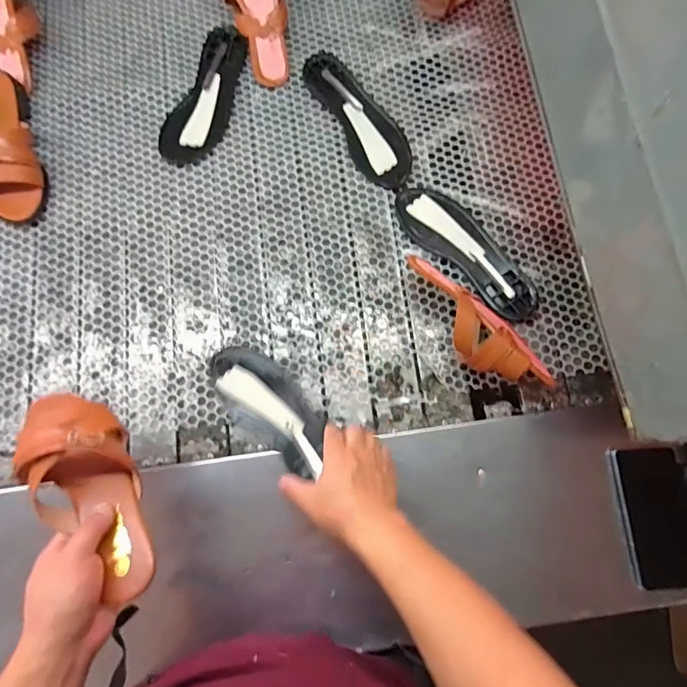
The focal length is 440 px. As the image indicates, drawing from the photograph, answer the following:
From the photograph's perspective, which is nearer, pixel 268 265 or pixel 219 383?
pixel 219 383

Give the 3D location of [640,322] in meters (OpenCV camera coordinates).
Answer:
(0.273, -0.019, 0.403)

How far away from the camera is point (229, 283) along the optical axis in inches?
24.83

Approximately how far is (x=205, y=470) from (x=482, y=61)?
0.755m

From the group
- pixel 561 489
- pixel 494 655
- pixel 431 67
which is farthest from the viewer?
pixel 431 67

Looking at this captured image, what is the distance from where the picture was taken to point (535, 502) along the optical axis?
565 mm

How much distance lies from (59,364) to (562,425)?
68.8 cm

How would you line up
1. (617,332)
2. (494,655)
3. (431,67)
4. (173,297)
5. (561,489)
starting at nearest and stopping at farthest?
(494,655), (617,332), (561,489), (173,297), (431,67)

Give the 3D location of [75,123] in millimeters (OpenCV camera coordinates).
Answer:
(-421, -346, 688)

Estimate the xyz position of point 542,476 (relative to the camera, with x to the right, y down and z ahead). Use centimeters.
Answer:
(25.9, 17.3, 57.0)

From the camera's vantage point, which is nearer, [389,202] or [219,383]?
[219,383]

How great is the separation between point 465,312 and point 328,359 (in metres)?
0.195

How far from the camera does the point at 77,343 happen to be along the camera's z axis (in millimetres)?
611

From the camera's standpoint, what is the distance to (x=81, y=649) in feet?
1.180

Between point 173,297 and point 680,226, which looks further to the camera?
point 173,297

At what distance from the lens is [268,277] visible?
636mm

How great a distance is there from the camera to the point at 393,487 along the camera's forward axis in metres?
0.463

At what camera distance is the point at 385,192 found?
0.666 m

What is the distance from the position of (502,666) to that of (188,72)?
86.9 centimetres

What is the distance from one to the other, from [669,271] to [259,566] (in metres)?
0.523

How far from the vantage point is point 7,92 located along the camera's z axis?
67.2 centimetres

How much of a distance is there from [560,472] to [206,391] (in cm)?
47.9

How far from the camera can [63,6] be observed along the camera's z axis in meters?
0.742
